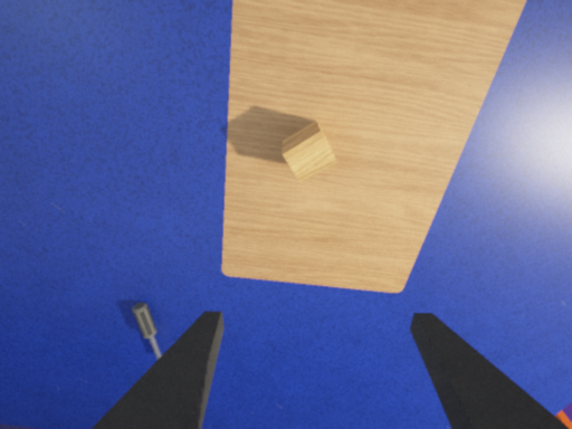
Q: Which of these two is further from the camera: the block at (307, 151), the screwdriver at (146, 325)? Answer in JSON.
A: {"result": "screwdriver"}
Q: Estimate how far from the lens the surface at (421, 387) is. In cm, please. Answer in JSON.
A: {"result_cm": 58.6}
Q: quick q: the surface at (354, 380) under 40 cm from the cam? Answer in JSON.
A: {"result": false}
Q: depth of the surface at (503, 63)
In cm, please. Answer in JSON.
A: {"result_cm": 31.4}
Q: From the camera's point of view, is the surface at (235, 415) or the surface at (362, 55) farther away? Answer in JSON.
A: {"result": "surface at (235, 415)"}
Q: Between the surface at (439, 203) and the surface at (505, 45), which is further from where the shot was taken? Answer in JSON.
A: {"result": "surface at (439, 203)"}
